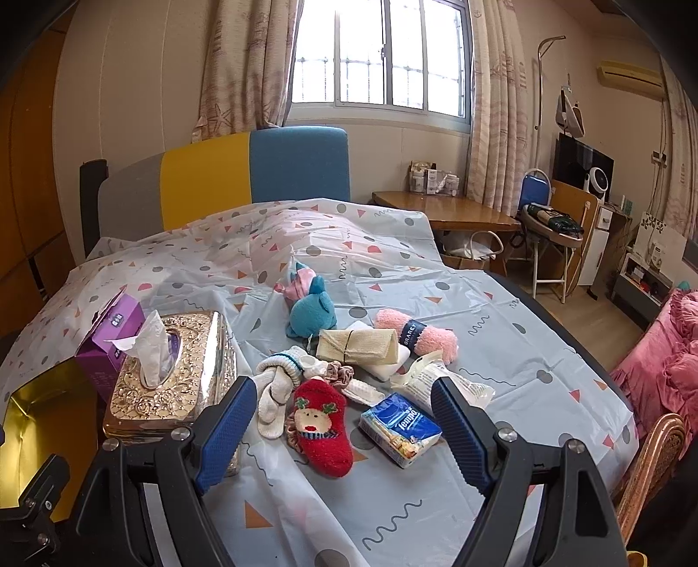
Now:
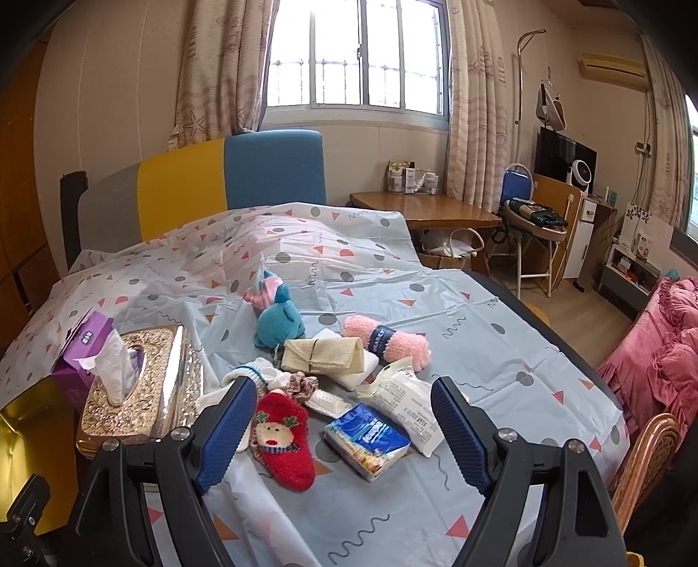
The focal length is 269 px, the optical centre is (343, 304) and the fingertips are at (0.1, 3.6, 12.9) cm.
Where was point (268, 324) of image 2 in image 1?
[302, 314]
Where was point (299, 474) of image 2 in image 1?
[338, 460]
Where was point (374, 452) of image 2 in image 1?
[410, 439]
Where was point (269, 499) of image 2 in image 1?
[305, 485]
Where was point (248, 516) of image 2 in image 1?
[283, 503]
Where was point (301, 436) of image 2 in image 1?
[339, 423]
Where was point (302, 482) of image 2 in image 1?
[341, 467]
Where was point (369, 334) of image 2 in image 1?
[401, 327]
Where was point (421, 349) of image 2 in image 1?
[451, 343]
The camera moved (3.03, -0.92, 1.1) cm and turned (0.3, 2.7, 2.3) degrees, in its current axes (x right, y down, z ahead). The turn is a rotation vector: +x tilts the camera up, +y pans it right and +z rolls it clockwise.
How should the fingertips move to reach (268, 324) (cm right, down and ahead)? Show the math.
In image 1: (302, 314)
Lens distortion: too large to triangulate
Depth by eye ≈ 36.4 cm
Right of the camera ≈ -10.4 cm
Down from the camera ≈ 2.7 cm
Offset = (right, down, depth) - fingertips = (-10.4, 2.7, 36.4) - (0.1, 3.6, 12.9) = (-10.5, -0.9, 23.5) cm
Between the fingers? no
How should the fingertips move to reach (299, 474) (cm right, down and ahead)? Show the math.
In image 1: (338, 460)
Lens distortion: too large to triangulate
Depth by eye ≈ 20.6 cm
Right of the camera ≈ -3.9 cm
Down from the camera ≈ 15.4 cm
Offset = (right, down, depth) - fingertips = (-3.9, 15.4, 20.6) - (0.1, 3.6, 12.9) = (-4.0, 11.8, 7.7) cm
Between the fingers? no
